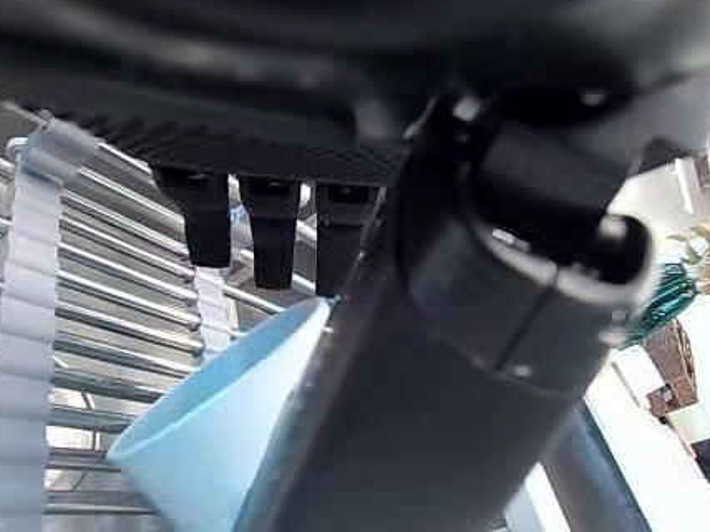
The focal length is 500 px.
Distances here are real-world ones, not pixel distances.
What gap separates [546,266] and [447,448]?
27 millimetres

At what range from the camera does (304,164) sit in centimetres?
8.0

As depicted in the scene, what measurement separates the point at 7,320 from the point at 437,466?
6.91 inches

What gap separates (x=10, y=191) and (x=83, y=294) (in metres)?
0.049

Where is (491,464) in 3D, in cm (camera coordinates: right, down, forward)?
(1.8, 2.7, 6.5)

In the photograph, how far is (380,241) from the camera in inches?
2.47

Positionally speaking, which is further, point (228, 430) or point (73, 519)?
point (73, 519)

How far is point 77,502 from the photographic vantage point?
162mm

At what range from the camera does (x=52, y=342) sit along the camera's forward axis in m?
0.187

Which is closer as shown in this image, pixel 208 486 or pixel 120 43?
pixel 120 43

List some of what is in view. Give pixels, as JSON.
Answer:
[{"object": "pale mug", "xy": [199, 430]}]

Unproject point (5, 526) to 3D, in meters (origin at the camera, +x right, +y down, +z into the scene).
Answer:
(-0.102, 0.076, 0.141)

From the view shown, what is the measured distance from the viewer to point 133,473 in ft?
0.401

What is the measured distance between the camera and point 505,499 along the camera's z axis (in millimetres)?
71

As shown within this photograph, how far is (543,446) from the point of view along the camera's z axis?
0.065 m

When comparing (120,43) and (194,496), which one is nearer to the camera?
(120,43)

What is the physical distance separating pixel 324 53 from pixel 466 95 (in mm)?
16

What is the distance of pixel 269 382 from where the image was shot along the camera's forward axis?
121mm
